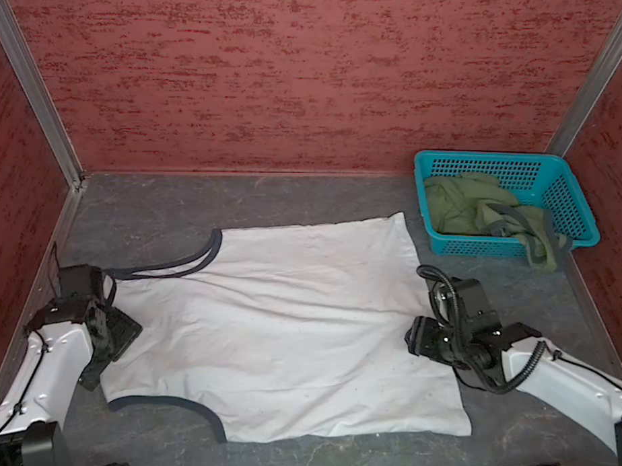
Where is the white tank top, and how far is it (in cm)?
(296, 332), 96.2 cm
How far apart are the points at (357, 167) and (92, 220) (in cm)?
66.8
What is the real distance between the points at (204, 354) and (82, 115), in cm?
63.0
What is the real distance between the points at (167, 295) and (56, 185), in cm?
45.4
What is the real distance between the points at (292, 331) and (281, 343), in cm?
3.3
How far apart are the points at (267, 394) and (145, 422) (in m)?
0.219
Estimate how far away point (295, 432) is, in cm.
82.7
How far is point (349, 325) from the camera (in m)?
0.970
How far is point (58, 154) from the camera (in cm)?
119.8
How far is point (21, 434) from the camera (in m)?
0.439
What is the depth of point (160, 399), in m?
0.870
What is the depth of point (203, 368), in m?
0.885
